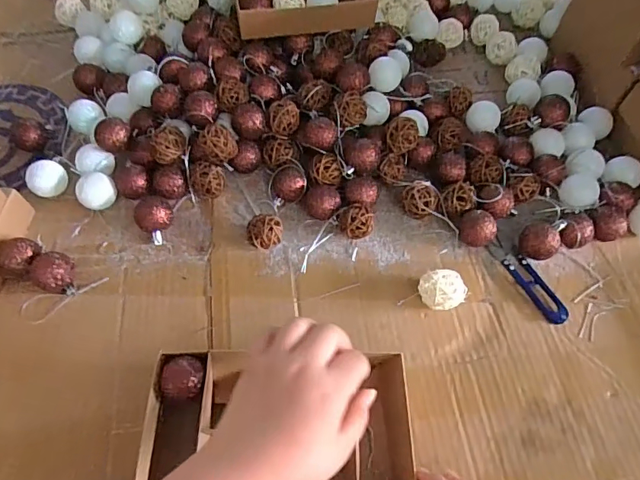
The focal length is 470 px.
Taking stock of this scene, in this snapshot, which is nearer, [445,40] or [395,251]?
[395,251]

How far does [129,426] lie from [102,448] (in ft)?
0.084

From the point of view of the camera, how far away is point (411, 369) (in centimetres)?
43.1

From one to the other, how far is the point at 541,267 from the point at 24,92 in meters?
0.647

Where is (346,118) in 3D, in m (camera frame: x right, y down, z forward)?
(0.028, -0.131, 0.511)

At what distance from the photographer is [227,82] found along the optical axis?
0.513m

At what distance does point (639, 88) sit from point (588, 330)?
11.05 inches

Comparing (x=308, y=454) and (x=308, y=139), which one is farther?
(x=308, y=139)

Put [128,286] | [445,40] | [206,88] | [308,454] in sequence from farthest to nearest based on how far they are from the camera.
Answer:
[445,40], [206,88], [128,286], [308,454]

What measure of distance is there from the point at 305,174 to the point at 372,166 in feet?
0.239

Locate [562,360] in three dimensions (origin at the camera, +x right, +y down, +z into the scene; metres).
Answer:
(0.226, 0.112, 0.439)

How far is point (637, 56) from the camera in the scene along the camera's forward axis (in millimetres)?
516

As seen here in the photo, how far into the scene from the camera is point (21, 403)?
409mm

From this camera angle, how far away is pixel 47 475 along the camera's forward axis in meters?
0.382

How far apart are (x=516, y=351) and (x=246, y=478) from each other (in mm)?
284

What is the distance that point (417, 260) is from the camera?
488 millimetres

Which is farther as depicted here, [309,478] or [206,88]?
[206,88]

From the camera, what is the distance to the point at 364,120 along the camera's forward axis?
0.531m

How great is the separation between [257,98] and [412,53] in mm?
235

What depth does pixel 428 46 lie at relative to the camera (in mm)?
620

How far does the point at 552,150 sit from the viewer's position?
1.780 ft

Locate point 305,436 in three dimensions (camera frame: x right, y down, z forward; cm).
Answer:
(-0.9, 11.9, 28.7)

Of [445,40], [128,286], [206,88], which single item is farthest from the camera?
[445,40]
